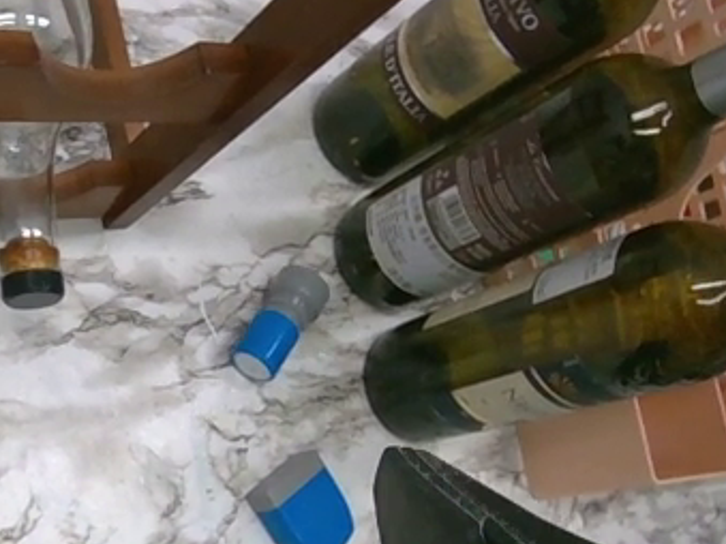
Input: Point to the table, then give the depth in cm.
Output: (x=106, y=493), 44 cm
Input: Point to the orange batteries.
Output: This photo doesn't show any orange batteries.
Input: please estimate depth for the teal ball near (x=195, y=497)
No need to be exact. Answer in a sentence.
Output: This photo doesn't show any teal ball.
